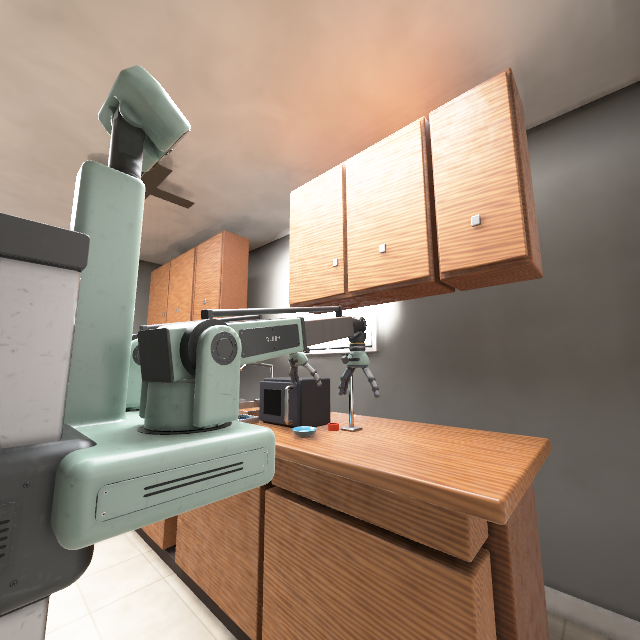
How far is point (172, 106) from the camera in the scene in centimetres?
63.7

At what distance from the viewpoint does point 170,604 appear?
1537 mm

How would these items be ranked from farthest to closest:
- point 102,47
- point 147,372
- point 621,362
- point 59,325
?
point 621,362
point 102,47
point 147,372
point 59,325

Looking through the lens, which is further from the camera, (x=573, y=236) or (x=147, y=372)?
(x=573, y=236)

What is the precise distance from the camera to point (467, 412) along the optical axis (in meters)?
1.859

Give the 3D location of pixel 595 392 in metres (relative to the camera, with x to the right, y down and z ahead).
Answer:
(1.333, 0.351, 1.484)

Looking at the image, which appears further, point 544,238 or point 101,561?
point 101,561

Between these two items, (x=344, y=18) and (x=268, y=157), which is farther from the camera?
(x=268, y=157)

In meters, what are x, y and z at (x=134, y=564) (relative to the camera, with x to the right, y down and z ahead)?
(-1.120, 1.476, 1.851)

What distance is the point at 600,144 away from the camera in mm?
1573

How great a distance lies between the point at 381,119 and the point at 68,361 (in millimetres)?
1904

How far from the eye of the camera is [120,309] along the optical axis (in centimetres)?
58.8

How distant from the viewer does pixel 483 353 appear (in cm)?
183.5

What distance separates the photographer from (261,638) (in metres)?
1.229

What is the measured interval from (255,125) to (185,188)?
0.920 m

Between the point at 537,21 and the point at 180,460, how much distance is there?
1.939 meters

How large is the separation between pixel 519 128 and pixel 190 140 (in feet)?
5.740

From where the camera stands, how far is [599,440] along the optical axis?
1456mm

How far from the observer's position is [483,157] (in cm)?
117.6

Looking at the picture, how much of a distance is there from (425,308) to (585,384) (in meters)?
0.925

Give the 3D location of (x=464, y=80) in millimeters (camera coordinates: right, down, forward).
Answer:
(704, -1167, 1494)

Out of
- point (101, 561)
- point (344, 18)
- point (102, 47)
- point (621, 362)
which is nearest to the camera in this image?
point (344, 18)

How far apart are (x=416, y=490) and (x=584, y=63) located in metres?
1.990
